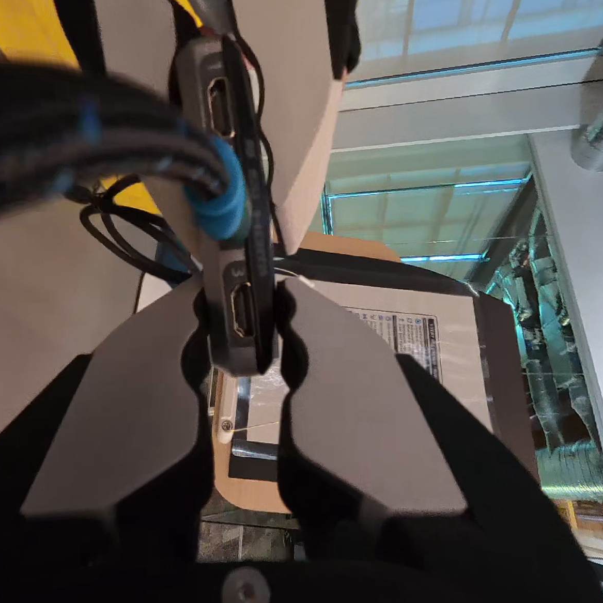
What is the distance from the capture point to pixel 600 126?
120.67 inches

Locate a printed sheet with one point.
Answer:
(399, 345)

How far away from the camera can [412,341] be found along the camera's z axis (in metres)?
0.534

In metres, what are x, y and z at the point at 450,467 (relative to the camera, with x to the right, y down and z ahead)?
(0.024, 0.028, 0.073)

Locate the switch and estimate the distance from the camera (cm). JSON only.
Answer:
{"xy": [238, 324], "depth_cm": 11.4}

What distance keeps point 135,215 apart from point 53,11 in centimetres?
15.4

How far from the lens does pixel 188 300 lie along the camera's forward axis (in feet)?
0.367

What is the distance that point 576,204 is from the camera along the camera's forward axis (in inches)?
126.33

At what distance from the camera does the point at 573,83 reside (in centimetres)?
347.9

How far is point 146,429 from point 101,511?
16 mm

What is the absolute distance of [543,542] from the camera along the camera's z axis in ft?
0.209

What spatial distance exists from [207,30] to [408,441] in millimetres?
163

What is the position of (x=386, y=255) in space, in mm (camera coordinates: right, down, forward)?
(108, -61, 585)

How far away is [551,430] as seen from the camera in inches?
165.60

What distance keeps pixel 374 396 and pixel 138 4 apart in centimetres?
13.0

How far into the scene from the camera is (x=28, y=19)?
27.9 centimetres
